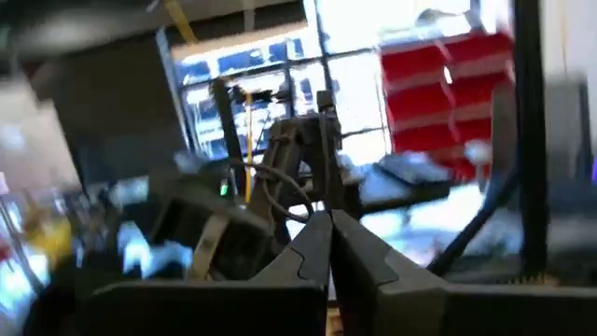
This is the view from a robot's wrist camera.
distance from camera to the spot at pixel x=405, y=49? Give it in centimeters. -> Somewhere near 302.4 cm.
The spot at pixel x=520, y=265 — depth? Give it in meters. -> 0.616 m or so.
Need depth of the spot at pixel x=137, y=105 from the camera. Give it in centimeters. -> 322.8 cm or so.
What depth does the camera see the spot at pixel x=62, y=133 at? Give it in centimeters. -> It's roughly 315.4 cm from the lens.
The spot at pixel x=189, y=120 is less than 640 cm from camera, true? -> Yes.
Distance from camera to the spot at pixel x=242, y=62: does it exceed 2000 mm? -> Yes.
